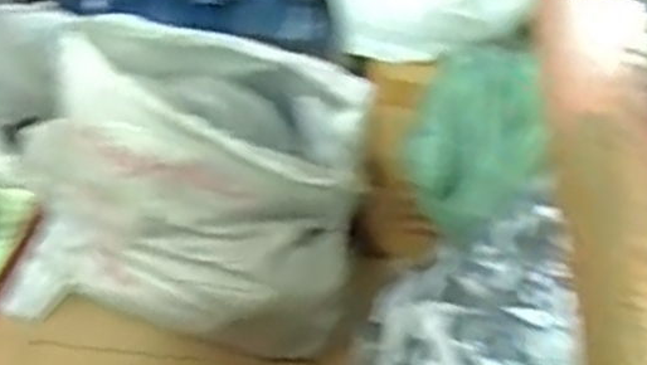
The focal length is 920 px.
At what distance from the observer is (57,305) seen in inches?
76.61

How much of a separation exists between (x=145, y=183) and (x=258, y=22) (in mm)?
543

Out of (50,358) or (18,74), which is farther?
(18,74)

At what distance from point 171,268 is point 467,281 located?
0.580 m

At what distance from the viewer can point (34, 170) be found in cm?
194.3

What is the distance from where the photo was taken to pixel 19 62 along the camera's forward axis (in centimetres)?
203.0

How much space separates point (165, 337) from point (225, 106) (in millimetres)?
504

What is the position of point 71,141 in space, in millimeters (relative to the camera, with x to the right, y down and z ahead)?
(-495, -79, 1846)

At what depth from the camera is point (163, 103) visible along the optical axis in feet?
5.480

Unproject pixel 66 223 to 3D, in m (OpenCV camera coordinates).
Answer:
(-0.525, 0.085, 1.909)

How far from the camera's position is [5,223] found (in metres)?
1.120

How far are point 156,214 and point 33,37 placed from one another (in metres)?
0.543

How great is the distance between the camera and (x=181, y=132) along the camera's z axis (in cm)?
166.0

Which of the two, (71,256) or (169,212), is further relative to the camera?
(71,256)

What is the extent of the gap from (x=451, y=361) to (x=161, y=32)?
844mm

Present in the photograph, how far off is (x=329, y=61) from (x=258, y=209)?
43.4 centimetres

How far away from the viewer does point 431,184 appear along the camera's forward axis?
1839 mm

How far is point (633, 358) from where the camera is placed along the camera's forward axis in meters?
0.582

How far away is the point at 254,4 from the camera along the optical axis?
203.5 cm

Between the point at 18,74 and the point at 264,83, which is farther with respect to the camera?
the point at 18,74

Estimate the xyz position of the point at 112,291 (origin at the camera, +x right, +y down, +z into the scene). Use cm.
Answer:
(-42.8, 22.2, 189.1)
